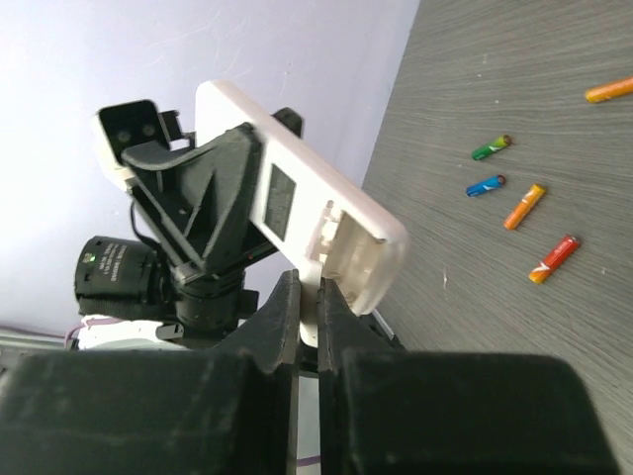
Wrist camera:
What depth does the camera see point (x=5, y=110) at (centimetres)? Roughly 59.3 cm.
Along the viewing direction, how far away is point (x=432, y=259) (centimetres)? Maybe 42.7 cm.
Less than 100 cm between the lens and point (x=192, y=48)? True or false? true
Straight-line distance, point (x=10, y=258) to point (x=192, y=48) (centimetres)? Best guess: 48.0 cm.
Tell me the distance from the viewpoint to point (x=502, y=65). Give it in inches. Close to 14.9 in.
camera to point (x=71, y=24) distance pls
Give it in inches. It's roughly 22.6 in from the lens.
